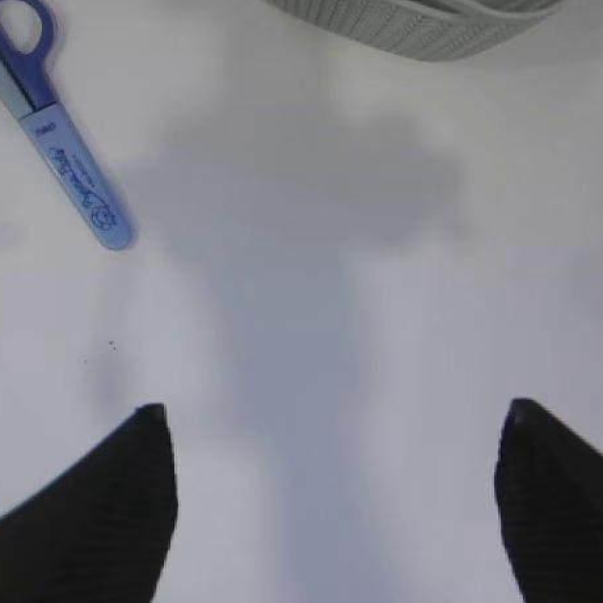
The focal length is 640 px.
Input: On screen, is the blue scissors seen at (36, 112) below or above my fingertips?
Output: above
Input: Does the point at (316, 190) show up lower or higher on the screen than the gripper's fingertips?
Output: higher
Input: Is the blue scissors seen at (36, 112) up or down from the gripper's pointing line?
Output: up
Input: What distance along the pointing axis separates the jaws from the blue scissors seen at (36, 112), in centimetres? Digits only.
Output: 19.4
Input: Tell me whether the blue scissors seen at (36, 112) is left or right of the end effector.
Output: left
